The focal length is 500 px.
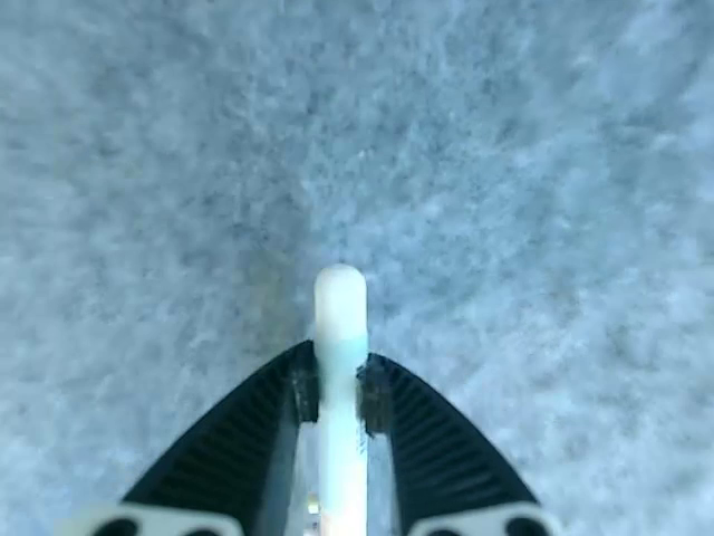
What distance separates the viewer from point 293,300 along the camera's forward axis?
0.420 ft

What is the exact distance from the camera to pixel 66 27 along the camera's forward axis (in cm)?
10.1

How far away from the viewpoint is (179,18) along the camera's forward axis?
0.333 feet

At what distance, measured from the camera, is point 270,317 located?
13.0 centimetres

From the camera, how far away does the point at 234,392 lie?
0.344 feet

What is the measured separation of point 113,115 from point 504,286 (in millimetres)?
99

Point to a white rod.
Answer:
(340, 303)

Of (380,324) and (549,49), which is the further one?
(380,324)

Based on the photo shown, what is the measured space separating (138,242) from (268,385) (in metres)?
0.047

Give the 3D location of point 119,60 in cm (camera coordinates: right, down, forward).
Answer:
(-5.2, -4.3, 10.4)

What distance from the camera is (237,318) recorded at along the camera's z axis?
13.0 cm

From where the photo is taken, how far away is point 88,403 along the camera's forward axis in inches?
5.45

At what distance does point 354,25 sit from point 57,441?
0.137 meters

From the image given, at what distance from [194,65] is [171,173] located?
2.4cm

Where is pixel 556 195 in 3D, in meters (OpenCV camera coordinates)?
(0.044, -0.017, 0.120)

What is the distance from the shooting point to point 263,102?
0.109 metres

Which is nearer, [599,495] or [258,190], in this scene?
[258,190]

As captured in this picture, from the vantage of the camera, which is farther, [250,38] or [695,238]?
[695,238]
